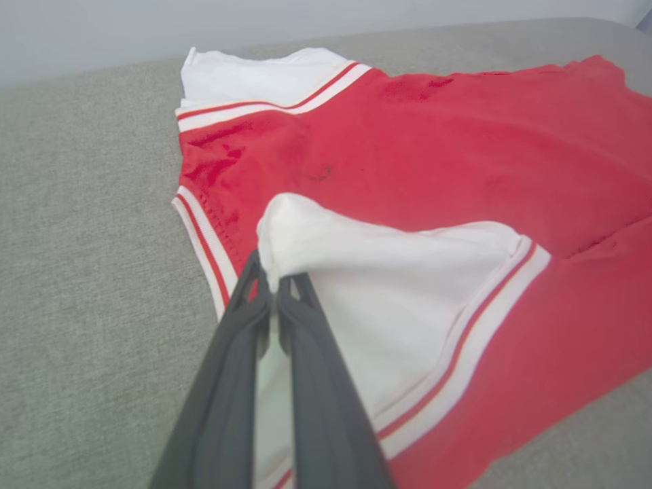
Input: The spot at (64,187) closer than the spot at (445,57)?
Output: Yes.
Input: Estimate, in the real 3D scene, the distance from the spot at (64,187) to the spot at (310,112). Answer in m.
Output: Approx. 0.175 metres.
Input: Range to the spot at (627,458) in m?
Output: Approx. 0.174 metres.
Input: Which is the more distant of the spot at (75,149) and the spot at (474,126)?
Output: The spot at (474,126).
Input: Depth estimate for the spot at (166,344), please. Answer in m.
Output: Approx. 0.151 metres.
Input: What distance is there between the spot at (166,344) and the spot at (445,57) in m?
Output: Approx. 0.357 metres.
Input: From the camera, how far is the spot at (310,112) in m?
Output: Approx. 0.245 metres.
